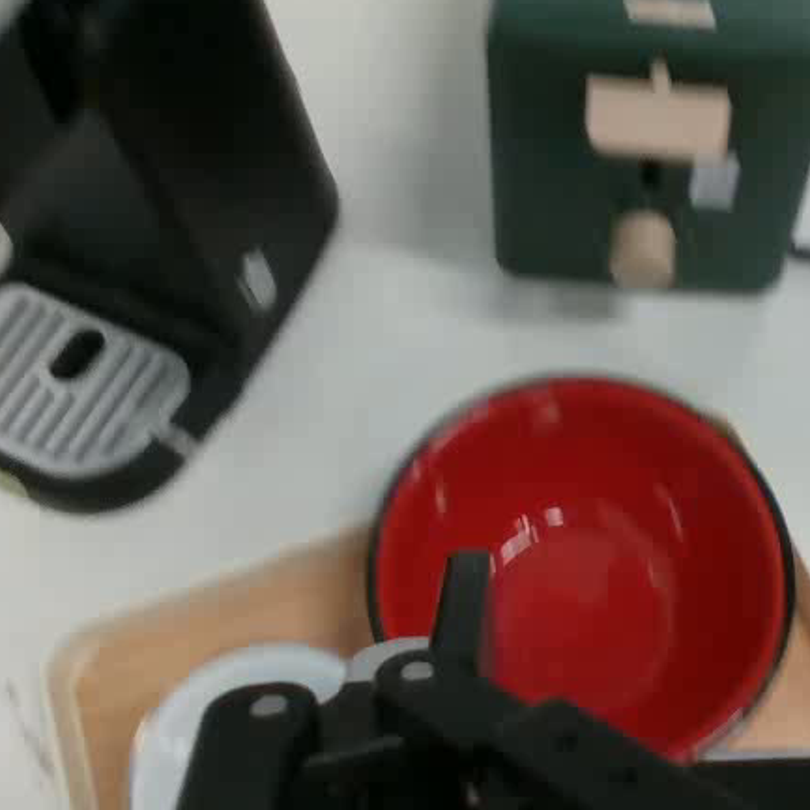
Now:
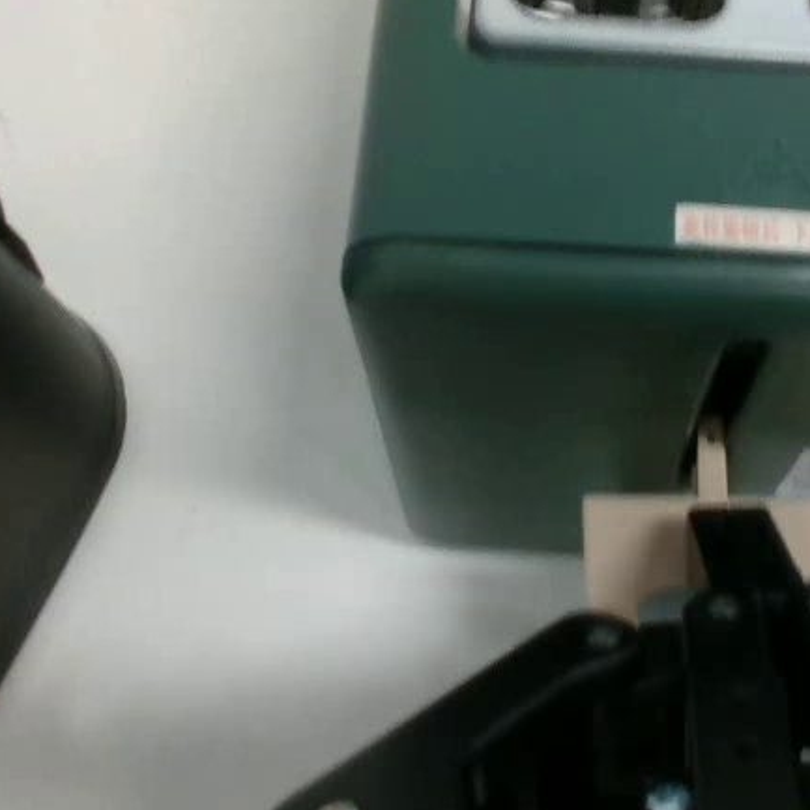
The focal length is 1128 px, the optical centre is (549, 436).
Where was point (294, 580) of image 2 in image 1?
[437, 300]
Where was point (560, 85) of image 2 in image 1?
out of view
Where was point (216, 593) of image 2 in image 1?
[394, 305]
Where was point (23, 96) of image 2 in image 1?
hidden
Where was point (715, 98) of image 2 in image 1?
out of view
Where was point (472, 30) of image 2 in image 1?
out of view
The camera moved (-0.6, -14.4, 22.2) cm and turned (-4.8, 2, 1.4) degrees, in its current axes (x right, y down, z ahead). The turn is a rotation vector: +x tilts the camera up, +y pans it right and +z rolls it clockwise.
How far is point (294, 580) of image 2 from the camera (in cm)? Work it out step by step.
In image 1: (437, 300)
Lens distortion: small
With the camera's turn undone = (437, 300) rotated by (4.8, -2, -1.4) degrees = (391, 205)
Parallax in y = 205 − 580 = -375 px
Pixels from centre = 205 − 436 = -231 px
Depth = (focal length × move down − pixels from centre × move ahead) ÷ parallax = (1128 × (-14.4) − (-231) × 22.2) ÷ (-375) = (-16243.2 − (-5128.2)) ÷ (-375) = -11115 ÷ (-375) = 29.6 cm
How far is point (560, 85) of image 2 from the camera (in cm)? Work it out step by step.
In image 1: out of view, so can't triangulate
Depth ≈ 17.4 cm
